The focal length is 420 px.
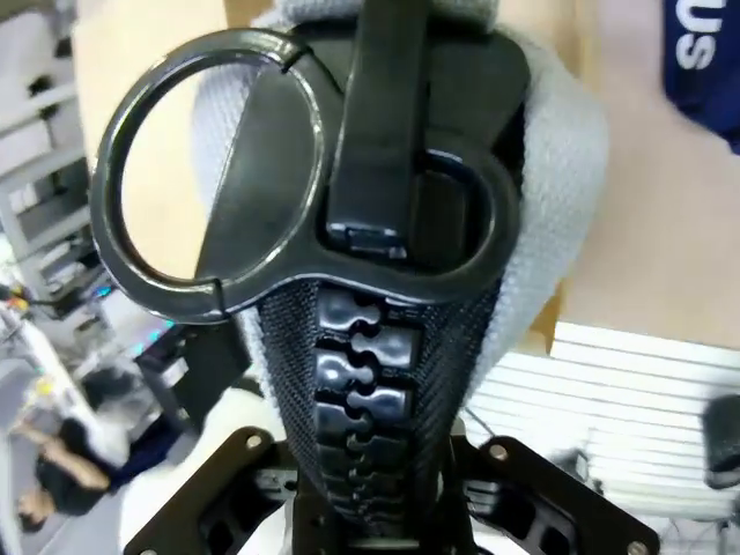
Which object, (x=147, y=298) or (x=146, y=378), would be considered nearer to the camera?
(x=147, y=298)

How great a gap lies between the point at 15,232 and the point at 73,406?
963 millimetres

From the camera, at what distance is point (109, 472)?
194.6 centimetres

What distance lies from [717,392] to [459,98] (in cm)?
58.1

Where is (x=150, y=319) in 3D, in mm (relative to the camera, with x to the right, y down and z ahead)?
(-1124, 168, 1967)

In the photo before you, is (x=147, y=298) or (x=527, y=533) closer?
(x=147, y=298)

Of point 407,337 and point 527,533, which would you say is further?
point 527,533

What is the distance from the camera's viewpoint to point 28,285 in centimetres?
128.3

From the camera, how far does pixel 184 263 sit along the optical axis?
307mm

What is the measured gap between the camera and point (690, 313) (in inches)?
9.79

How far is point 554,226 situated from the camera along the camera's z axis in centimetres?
6.4

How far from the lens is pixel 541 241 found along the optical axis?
6.4 centimetres

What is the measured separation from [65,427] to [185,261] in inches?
91.94

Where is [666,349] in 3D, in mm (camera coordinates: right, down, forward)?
(357, 75, 415)

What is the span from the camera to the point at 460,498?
0.09 m

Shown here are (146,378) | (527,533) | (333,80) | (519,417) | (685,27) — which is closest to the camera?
(333,80)

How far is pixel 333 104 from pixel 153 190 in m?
0.28

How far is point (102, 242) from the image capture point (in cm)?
6.5

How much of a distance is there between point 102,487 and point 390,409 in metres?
2.56

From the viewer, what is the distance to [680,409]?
441 millimetres

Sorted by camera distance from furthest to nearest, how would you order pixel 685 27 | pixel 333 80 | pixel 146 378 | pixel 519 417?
pixel 146 378
pixel 519 417
pixel 685 27
pixel 333 80

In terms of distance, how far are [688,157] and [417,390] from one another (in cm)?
25.2

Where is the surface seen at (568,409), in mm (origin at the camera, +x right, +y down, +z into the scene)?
(276, 171, 524)
